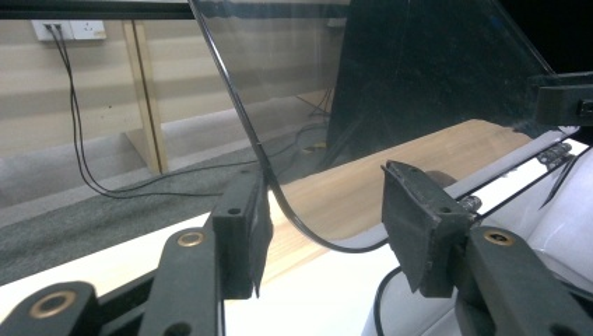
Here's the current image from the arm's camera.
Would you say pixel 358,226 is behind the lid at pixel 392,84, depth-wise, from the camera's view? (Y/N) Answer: N
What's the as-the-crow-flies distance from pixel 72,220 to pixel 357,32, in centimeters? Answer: A straight line from pixel 72,220 to pixel 357,32 would be 127.3 centimeters long.
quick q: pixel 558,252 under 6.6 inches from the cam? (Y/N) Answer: N
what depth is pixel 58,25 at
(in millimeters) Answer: Relative to the camera, pixel 58,25 sits at a depth of 854 millimeters.
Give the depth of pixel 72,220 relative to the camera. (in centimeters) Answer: Seen from the camera, pixel 72,220 lies at a depth of 110.2 centimeters.
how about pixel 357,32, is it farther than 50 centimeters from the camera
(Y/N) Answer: N
